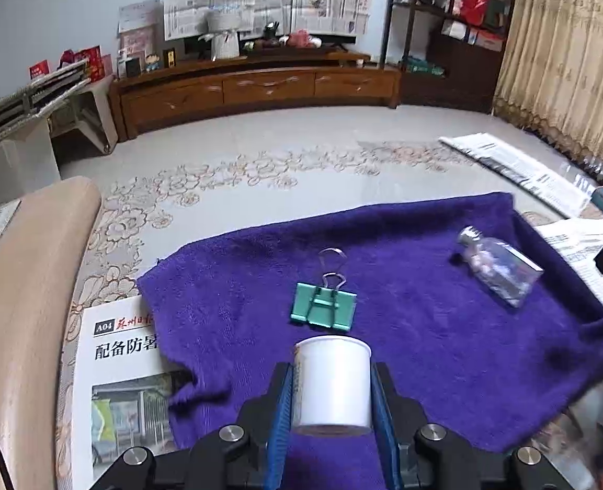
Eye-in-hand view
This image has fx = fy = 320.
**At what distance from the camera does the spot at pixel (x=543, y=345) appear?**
~20 centimeters

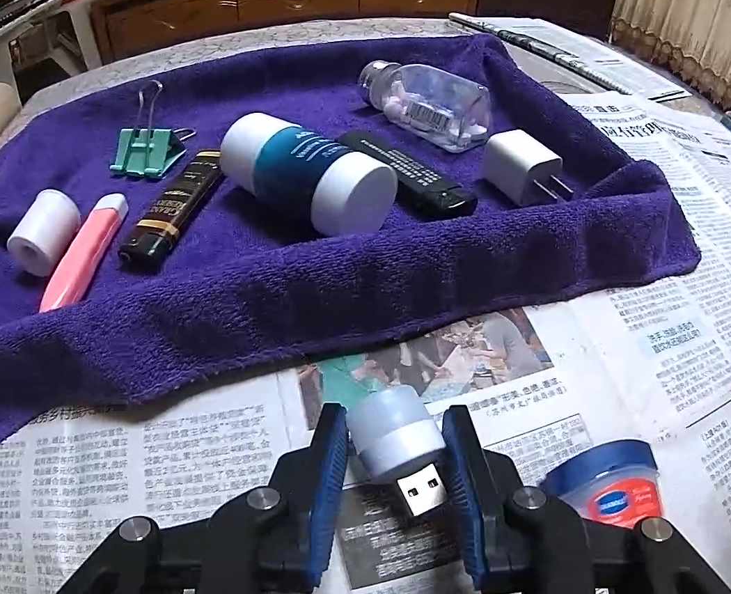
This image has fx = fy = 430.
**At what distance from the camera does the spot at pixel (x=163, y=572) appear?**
~6 centimeters

